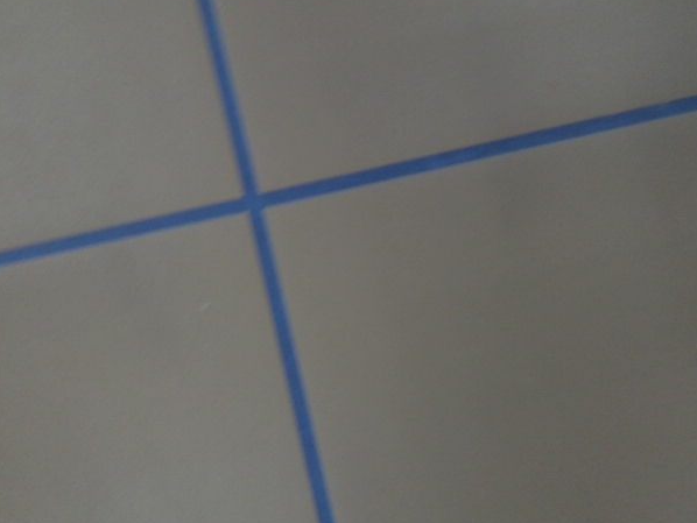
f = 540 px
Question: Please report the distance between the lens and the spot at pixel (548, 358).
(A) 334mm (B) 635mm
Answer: A

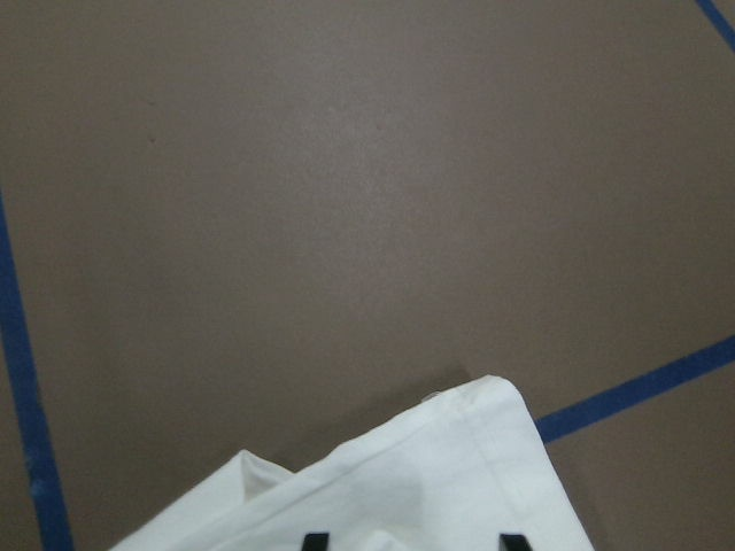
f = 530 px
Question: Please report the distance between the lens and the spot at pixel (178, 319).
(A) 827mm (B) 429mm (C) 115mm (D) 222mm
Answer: D

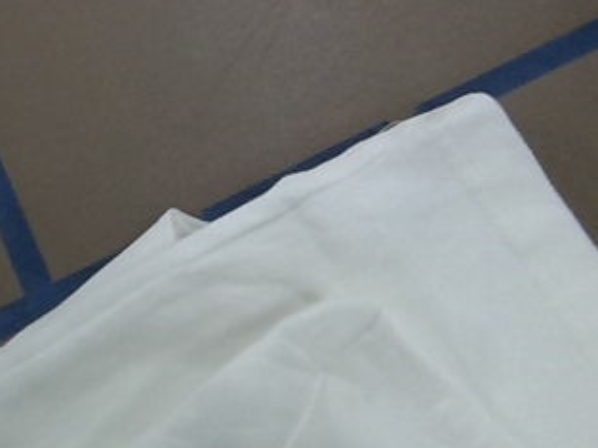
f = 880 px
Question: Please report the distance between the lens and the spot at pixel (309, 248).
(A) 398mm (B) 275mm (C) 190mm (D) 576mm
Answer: B

